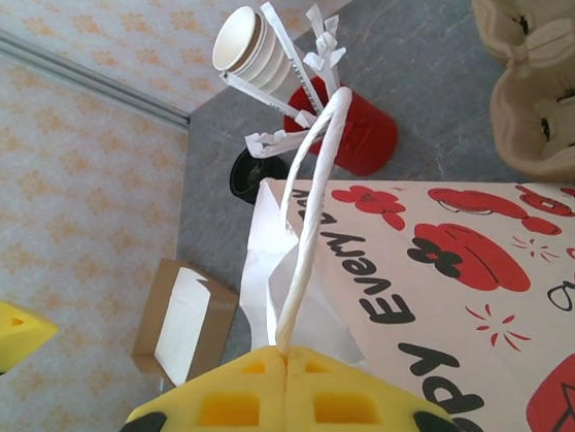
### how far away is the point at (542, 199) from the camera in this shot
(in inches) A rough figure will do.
11 in

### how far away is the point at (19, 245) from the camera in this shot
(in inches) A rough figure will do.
29 in

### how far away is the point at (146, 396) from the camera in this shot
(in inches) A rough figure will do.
34 in

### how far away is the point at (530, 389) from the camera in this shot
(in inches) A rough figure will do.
5 in

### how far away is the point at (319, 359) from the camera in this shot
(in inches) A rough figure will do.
3 in

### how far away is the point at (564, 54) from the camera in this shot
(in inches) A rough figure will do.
12 in

